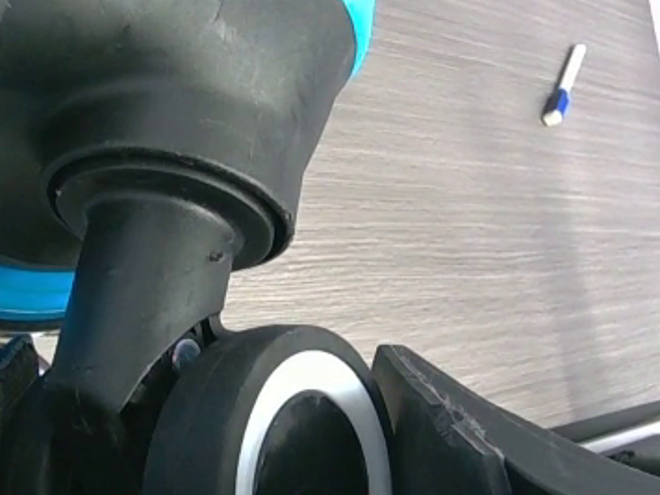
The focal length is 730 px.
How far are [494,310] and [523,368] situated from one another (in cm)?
5.1

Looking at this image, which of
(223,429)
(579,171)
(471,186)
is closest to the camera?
(223,429)

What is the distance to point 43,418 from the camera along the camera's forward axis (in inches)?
4.18

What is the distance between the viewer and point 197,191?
114 millimetres

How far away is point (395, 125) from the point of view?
0.507 meters

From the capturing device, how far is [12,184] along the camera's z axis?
118mm

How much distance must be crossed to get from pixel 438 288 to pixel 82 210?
40.6 cm

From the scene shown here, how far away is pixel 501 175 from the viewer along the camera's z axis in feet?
1.908

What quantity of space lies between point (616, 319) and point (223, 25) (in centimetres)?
61.9

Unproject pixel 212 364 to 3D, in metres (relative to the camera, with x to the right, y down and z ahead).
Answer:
(-0.017, 0.017, 0.106)

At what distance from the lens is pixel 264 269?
40.3 cm

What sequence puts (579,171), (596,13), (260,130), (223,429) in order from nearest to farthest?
(223,429) → (260,130) → (579,171) → (596,13)

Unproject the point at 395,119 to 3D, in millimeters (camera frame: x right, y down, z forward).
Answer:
(43, -87, 508)

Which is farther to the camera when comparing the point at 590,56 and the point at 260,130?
the point at 590,56

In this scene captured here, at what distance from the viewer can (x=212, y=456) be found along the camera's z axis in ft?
0.311

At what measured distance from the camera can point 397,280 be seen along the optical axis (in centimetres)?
47.9

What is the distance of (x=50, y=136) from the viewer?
11.1 centimetres

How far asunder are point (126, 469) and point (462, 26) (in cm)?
53.9

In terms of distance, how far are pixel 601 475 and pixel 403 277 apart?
0.396 metres

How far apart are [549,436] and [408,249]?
0.394 metres

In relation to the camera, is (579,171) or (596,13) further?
(596,13)

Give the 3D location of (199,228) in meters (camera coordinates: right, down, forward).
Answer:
(-0.021, -0.003, 0.117)
